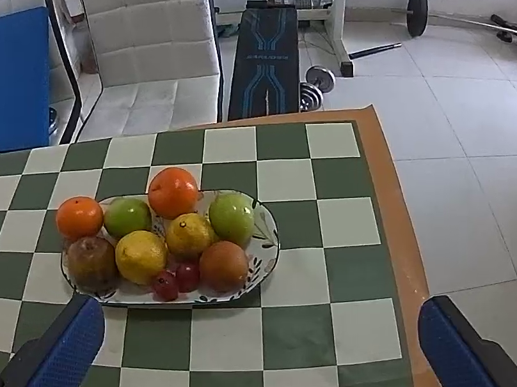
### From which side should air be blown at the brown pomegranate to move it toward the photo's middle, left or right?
left

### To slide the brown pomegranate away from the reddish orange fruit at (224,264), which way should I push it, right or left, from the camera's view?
left

